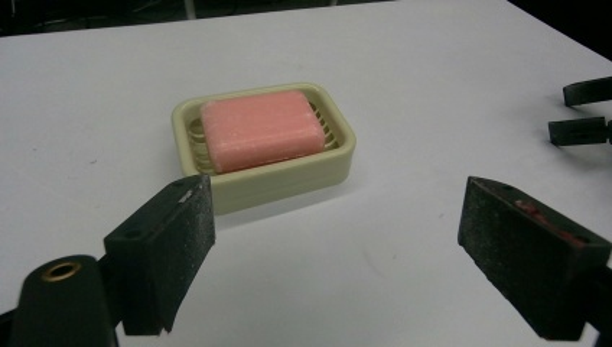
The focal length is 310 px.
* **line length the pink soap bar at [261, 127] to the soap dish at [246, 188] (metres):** 0.041
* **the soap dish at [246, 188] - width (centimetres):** 7.9
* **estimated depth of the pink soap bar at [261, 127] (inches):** 8.1
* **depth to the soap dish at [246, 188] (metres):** 0.203
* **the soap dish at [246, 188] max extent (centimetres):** 12.0
